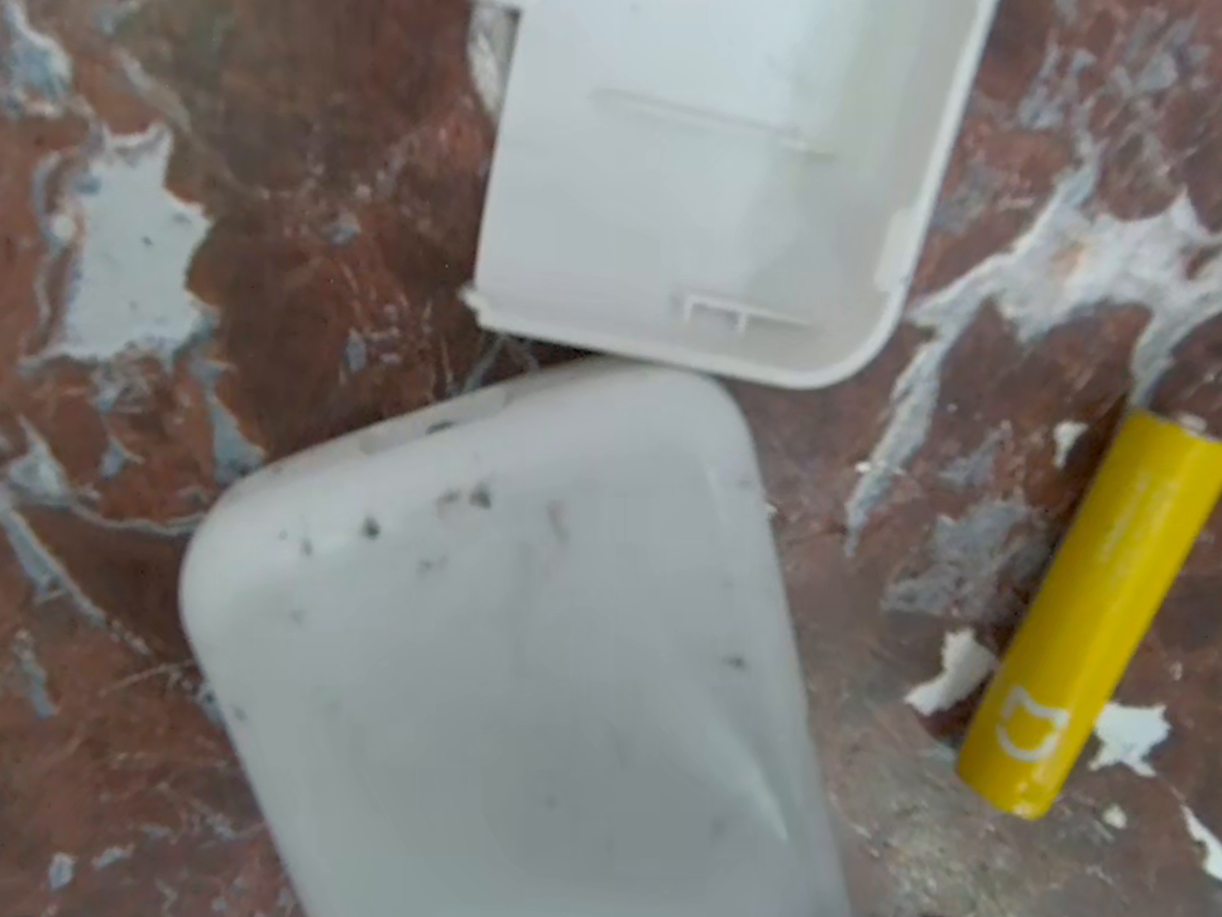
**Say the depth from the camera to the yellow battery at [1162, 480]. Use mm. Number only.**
96

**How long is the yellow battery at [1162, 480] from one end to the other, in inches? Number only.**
1.7

